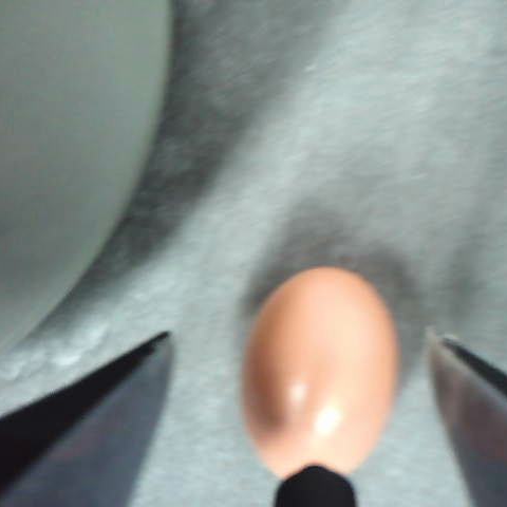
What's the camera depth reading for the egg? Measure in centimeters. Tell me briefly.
In camera coordinates, the egg has a depth of 12.0 centimetres.
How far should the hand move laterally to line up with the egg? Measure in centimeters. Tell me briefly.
The left/right gap between the gripper fingers and the egg measures 0.3 centimetres right.
